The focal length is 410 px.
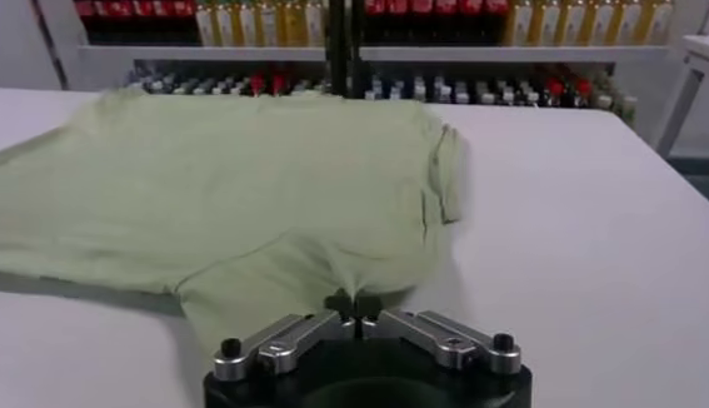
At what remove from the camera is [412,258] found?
0.33 meters

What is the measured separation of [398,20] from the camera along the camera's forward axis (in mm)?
1280

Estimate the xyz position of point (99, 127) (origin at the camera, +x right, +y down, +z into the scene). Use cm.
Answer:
(-36.3, -10.9, 56.9)

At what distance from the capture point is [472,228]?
1.233ft

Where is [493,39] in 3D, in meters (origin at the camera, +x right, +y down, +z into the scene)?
(0.429, -0.509, 1.285)

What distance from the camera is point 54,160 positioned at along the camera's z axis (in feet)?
1.58

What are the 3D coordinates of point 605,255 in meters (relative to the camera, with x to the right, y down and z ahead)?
(0.208, 0.043, 0.342)

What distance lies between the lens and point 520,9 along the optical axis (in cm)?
121.4

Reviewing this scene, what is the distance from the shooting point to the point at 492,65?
4.912ft

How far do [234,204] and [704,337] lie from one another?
1.262ft

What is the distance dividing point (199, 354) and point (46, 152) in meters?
0.41

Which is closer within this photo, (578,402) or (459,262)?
(578,402)

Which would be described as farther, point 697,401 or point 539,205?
point 539,205

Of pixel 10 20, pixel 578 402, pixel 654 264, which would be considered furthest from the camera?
pixel 10 20

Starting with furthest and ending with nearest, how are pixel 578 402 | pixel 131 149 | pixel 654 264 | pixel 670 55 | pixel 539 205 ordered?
pixel 670 55 > pixel 131 149 > pixel 539 205 > pixel 654 264 > pixel 578 402

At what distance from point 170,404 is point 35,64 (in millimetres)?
2508

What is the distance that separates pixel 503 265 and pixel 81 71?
1.68 m

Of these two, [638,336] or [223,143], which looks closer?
[638,336]

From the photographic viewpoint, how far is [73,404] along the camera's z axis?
0.23 m

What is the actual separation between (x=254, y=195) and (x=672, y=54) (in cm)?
134.2

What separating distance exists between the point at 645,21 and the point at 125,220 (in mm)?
1432

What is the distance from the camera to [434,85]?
142.8 centimetres

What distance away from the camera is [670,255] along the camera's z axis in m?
0.34
